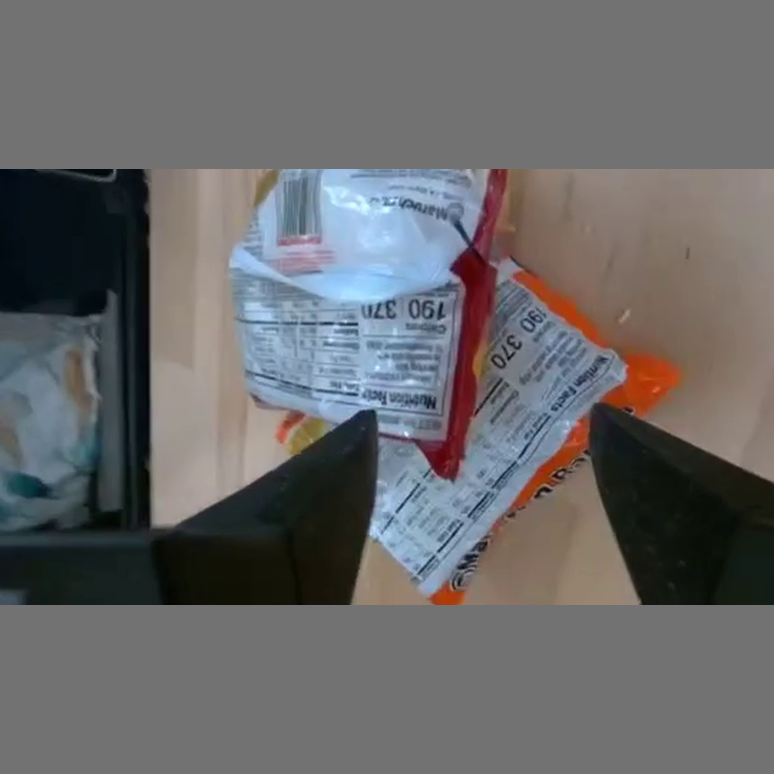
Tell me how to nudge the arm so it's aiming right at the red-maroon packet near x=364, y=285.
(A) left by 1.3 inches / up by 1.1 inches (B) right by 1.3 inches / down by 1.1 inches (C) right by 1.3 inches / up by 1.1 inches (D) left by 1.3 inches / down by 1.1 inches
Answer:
(A) left by 1.3 inches / up by 1.1 inches
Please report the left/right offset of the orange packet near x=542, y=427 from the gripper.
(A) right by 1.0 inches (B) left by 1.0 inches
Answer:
(A) right by 1.0 inches
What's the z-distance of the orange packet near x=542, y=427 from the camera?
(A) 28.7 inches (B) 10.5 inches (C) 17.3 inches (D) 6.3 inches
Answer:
(D) 6.3 inches
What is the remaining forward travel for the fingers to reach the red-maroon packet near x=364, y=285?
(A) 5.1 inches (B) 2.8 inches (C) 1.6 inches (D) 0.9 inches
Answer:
(C) 1.6 inches
